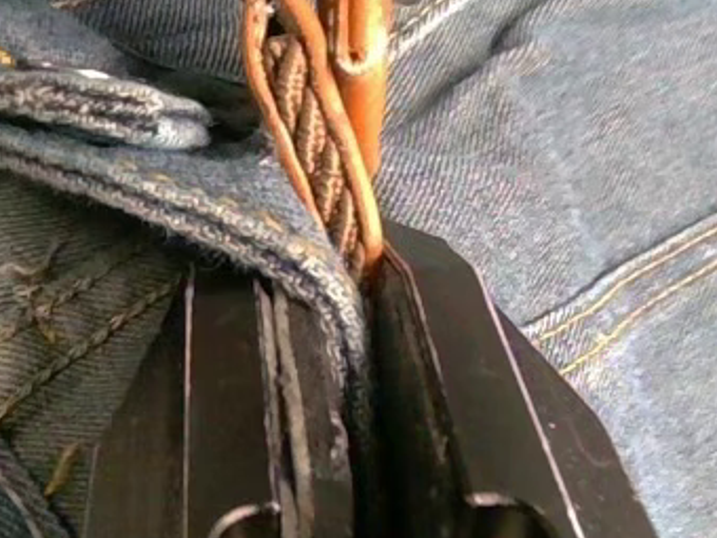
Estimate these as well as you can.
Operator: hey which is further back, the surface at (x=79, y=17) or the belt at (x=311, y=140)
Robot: surface at (x=79, y=17)
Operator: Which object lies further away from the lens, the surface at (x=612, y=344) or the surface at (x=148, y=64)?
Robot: surface at (x=612, y=344)
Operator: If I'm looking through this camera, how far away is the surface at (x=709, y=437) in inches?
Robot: 4.9
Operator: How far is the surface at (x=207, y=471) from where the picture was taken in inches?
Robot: 2.3
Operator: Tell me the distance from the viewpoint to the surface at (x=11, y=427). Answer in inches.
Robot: 3.5
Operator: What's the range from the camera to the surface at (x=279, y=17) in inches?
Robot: 3.1
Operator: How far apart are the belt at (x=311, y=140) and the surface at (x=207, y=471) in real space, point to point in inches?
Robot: 1.3
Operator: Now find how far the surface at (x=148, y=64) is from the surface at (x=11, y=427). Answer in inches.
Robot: 1.8
